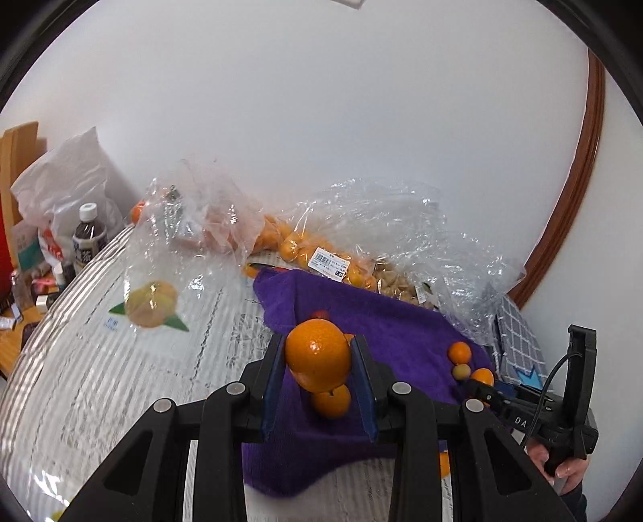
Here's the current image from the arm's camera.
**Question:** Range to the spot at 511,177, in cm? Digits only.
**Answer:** 42.7

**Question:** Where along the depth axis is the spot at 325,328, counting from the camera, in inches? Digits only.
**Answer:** 4.4

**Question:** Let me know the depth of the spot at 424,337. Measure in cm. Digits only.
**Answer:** 35.4

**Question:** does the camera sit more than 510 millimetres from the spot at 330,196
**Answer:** No

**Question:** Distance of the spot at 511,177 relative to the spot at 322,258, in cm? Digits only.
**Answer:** 51.9

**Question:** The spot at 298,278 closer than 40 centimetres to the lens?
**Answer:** Yes

